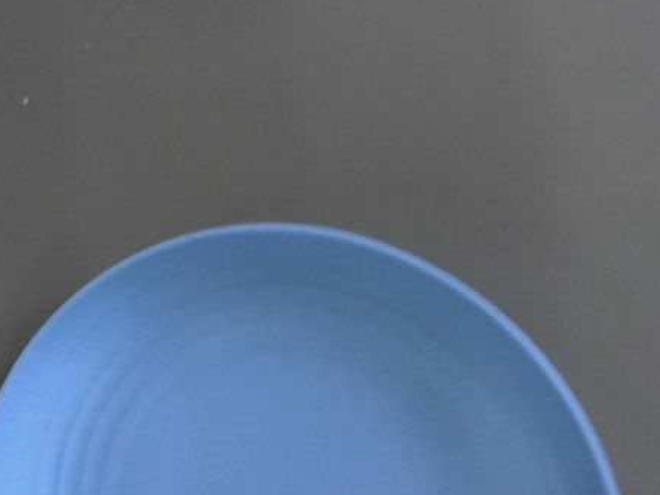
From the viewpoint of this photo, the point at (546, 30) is 24.8 centimetres away.
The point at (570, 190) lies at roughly 24.6 centimetres from the camera.
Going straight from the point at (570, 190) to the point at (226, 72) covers 13.2 centimetres.
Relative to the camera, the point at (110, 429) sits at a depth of 25.9 centimetres.
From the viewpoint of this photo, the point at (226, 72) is 26.4 centimetres away.
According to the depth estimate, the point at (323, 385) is 25.4 centimetres from the camera.
